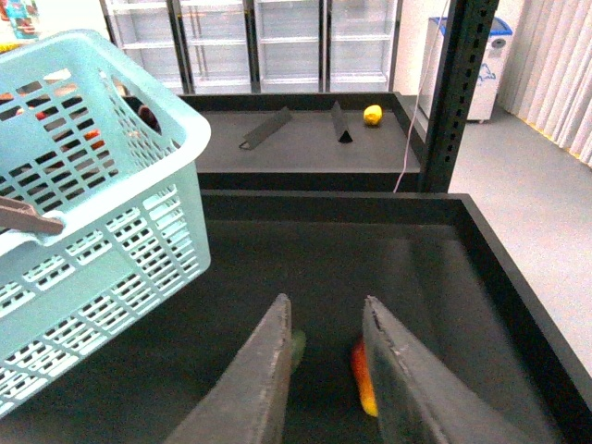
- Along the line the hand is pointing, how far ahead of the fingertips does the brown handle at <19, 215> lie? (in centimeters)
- About 9.5 centimeters.
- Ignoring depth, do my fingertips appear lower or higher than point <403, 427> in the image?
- Higher.
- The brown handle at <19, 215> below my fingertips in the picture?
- No.
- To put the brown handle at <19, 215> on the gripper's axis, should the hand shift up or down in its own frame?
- Down.
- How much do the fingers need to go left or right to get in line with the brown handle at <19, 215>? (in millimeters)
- 155 millimeters to the left.
